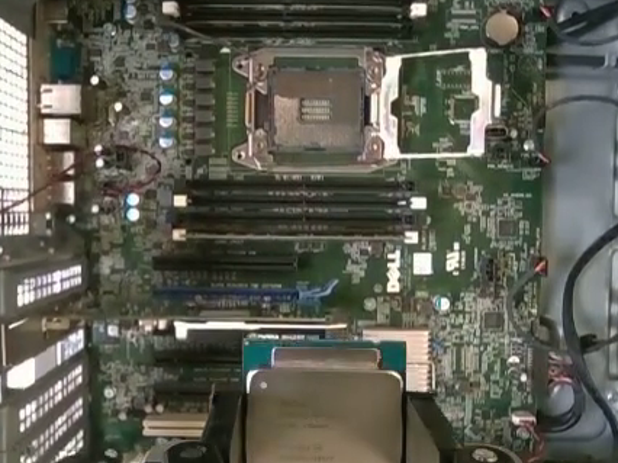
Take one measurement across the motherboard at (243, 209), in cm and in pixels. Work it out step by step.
Actual size ≈ 28.9 cm
Opposite edges: (80, 215), (539, 199)
Size in the image = √((539 - 80)² + (215 - 199)²) = 459 px
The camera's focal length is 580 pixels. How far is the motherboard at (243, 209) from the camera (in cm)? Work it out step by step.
Distance = focal length × actual size / size in the image = 580 × 28.9 / 459 = 36.5 cm
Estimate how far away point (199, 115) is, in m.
0.351
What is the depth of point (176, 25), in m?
0.352
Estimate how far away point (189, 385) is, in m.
0.365
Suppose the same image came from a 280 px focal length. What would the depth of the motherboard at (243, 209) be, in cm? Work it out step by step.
Distance = focal length × actual size / size in the image = 280 × 28.9 / 459 = 17.6 cm
